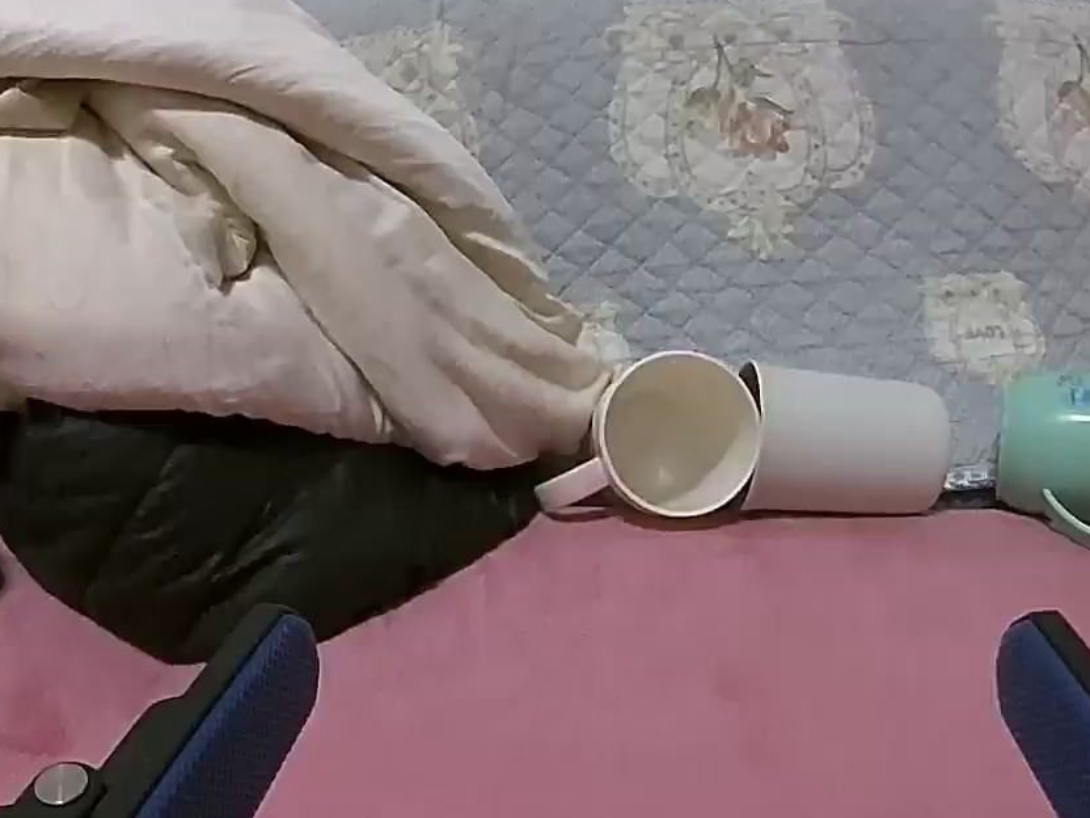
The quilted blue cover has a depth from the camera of 22in.
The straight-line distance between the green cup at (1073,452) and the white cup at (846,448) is 5in.
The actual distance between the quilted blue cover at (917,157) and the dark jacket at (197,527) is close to 20in.
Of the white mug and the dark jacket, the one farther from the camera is the white mug.
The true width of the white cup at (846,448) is 3in.
